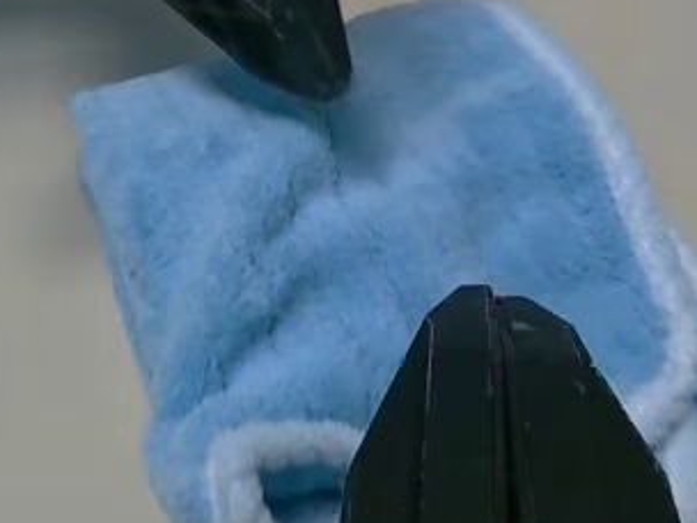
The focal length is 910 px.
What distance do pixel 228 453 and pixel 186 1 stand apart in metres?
0.098

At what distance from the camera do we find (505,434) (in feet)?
0.292

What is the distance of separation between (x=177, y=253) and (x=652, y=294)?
9.9 centimetres

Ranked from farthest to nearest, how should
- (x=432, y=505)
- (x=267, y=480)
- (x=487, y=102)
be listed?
(x=487, y=102) > (x=267, y=480) > (x=432, y=505)

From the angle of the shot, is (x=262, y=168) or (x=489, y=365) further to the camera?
(x=262, y=168)

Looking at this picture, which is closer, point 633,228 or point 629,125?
point 633,228

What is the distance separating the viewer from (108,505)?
0.184m

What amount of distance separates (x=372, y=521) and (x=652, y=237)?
0.429ft

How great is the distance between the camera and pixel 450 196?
201 mm

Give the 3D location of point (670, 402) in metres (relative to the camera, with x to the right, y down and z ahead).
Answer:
(0.064, 0.028, 0.178)

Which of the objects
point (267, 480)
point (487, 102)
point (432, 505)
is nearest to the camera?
point (432, 505)

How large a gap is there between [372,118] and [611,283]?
69mm

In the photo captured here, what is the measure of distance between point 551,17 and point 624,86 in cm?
4.2

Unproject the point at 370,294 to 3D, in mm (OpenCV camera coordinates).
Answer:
(5, 7, 185)

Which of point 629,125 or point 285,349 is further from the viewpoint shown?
point 629,125

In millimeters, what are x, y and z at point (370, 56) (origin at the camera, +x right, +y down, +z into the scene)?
(6, -52, 231)

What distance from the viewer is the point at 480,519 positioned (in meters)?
0.078

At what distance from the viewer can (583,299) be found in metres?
0.190

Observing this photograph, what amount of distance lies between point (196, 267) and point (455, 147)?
67mm

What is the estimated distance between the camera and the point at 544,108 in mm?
211

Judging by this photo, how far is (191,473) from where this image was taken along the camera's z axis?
0.514 ft

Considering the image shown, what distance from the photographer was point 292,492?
0.163 meters

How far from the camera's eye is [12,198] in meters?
0.238
